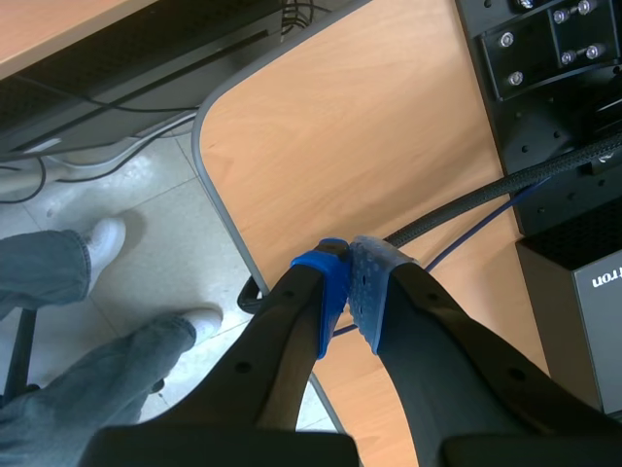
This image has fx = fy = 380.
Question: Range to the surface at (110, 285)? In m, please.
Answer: Its depth is about 1.074 meters.

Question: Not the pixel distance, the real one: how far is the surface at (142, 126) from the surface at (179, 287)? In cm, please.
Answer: The distance is about 45.4 centimeters.

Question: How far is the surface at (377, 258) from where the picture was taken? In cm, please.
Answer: Approximately 11.3 centimeters.

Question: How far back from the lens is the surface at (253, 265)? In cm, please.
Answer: Roughly 34.9 centimeters.

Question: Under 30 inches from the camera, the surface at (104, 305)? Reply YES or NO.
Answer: NO.

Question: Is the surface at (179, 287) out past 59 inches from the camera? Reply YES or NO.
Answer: NO.

